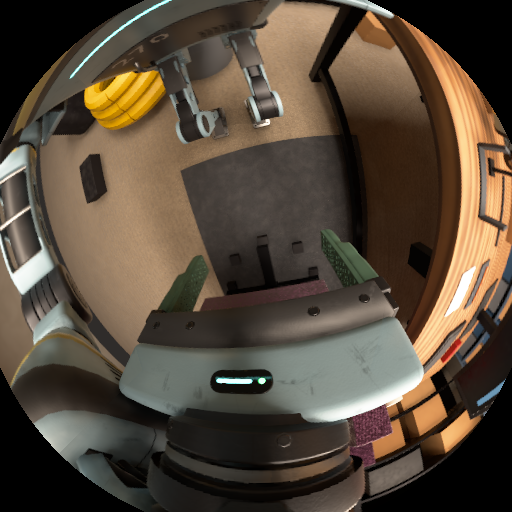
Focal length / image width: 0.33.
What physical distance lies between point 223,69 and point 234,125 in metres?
0.440

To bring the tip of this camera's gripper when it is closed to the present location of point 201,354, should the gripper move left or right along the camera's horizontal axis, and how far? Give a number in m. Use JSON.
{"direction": "left", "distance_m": 0.024}

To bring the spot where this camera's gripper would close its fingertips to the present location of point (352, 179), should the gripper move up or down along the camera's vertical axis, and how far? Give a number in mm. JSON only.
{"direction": "up", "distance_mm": 364}

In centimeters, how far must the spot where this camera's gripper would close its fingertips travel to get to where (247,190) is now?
79.6

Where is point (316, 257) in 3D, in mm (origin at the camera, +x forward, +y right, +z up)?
(1013, 381, -9)

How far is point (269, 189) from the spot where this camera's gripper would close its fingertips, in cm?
79.0

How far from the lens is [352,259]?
0.093 m

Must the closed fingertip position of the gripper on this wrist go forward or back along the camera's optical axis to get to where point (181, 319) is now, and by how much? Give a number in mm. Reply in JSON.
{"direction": "back", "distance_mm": 85}

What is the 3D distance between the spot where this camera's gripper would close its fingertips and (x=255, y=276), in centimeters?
95.7

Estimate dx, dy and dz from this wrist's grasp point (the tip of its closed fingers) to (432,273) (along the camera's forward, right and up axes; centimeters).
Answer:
(10.2, 44.2, -4.8)

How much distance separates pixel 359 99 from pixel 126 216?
177.5 cm

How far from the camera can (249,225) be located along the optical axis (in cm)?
95.2

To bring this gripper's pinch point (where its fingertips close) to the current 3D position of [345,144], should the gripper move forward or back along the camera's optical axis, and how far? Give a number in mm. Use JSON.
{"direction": "forward", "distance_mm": 440}

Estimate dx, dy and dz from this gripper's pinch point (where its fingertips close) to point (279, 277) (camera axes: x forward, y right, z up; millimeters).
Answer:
(939, 150, -145)

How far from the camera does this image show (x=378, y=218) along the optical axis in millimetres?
881

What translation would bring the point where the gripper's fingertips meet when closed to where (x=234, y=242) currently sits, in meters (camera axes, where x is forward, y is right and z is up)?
(0.851, -0.134, 0.077)

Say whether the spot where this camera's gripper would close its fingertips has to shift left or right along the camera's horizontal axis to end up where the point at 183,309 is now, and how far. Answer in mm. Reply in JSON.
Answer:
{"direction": "left", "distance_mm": 56}

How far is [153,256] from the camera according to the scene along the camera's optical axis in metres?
1.108

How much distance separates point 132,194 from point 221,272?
33.87 inches

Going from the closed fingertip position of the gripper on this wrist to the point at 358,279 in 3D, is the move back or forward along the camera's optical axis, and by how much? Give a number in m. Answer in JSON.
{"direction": "back", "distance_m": 0.074}
